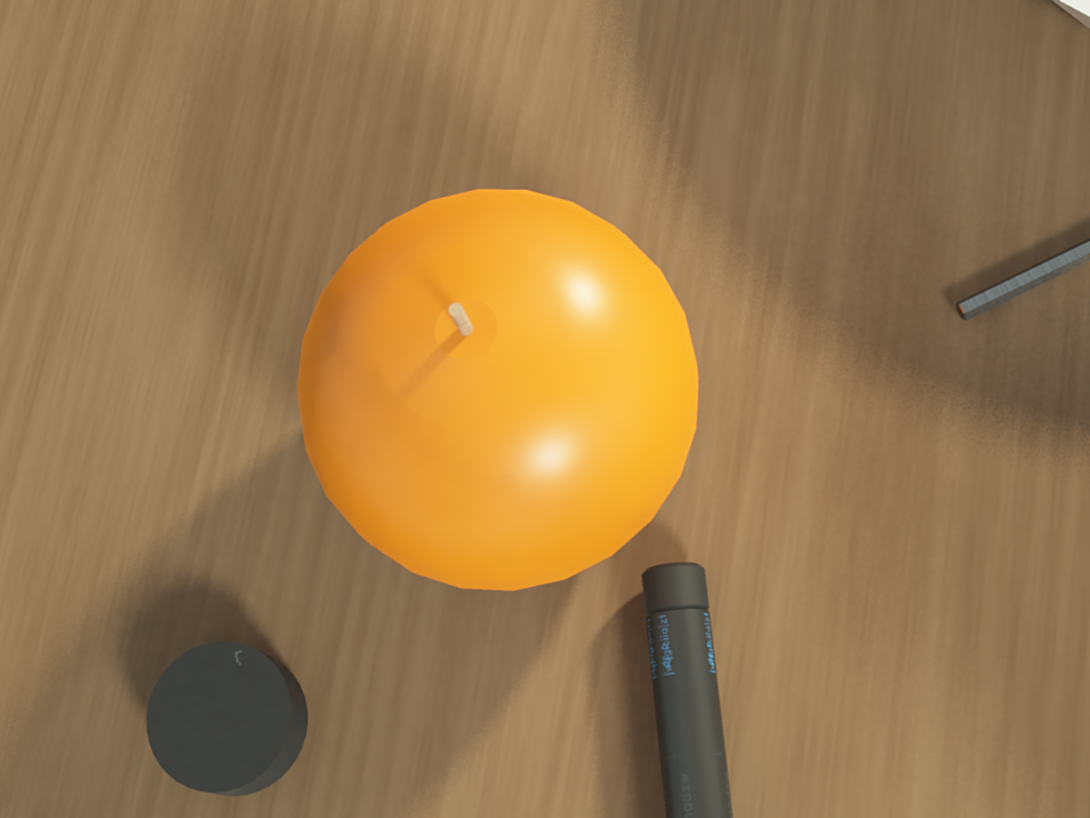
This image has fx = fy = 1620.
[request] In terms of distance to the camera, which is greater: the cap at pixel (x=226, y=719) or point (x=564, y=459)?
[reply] the cap at pixel (x=226, y=719)
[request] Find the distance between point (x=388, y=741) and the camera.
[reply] roughly 0.350 m
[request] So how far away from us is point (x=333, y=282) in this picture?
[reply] roughly 0.316 m
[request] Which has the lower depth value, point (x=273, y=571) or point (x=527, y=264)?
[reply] point (x=527, y=264)
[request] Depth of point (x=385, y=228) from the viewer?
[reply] roughly 0.317 m
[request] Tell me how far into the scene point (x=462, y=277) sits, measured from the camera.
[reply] roughly 0.298 m
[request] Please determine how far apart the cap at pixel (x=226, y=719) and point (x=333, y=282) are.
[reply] roughly 0.097 m
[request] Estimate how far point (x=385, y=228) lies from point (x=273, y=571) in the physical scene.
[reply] roughly 0.091 m
